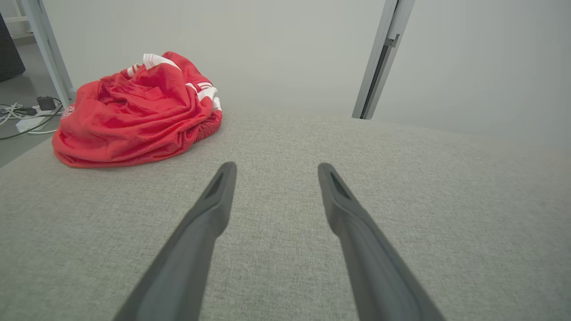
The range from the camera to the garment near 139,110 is twenty-six centimetres.
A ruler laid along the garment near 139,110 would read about twenty-four centimetres.
